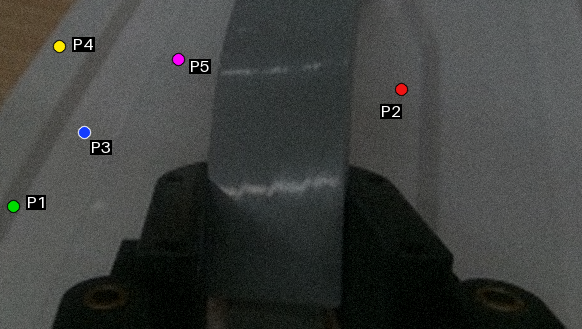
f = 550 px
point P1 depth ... 16 cm
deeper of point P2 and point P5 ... point P5
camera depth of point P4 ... 19 cm
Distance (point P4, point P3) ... 4 cm
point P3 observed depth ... 17 cm
